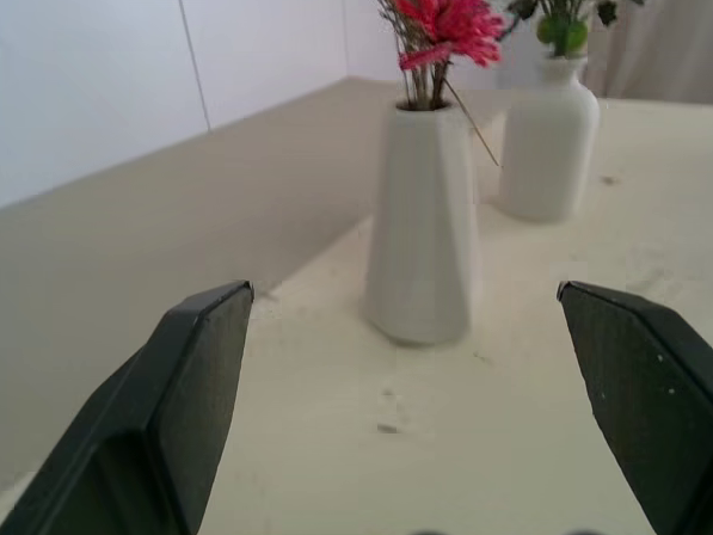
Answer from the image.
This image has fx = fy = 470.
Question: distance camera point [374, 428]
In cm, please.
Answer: Its depth is about 25.6 centimeters.

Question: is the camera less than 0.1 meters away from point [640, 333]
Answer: Yes

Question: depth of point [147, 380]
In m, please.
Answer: 0.065 meters from the camera.

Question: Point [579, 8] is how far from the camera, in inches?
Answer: Close to 14.5 inches.

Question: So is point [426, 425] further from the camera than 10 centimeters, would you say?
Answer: Yes

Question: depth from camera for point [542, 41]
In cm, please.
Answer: The camera is 39.8 centimeters from point [542, 41].

